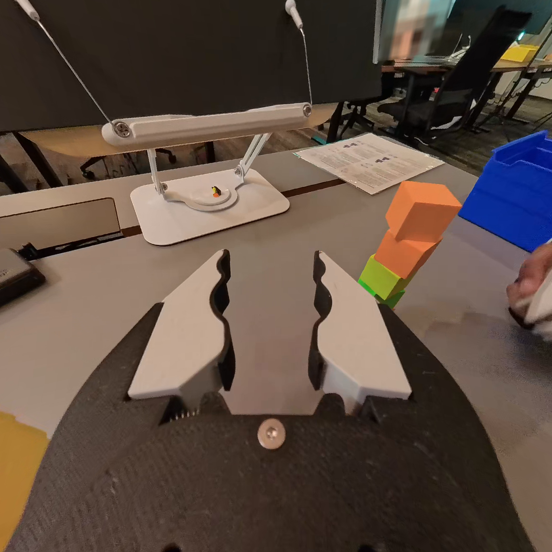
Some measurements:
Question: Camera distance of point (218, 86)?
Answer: 224 mm

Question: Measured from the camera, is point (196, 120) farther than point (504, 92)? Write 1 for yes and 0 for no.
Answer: 0

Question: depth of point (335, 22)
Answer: 258 mm

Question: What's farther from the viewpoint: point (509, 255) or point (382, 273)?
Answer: Point (509, 255)

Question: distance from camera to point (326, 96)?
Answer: 283 mm

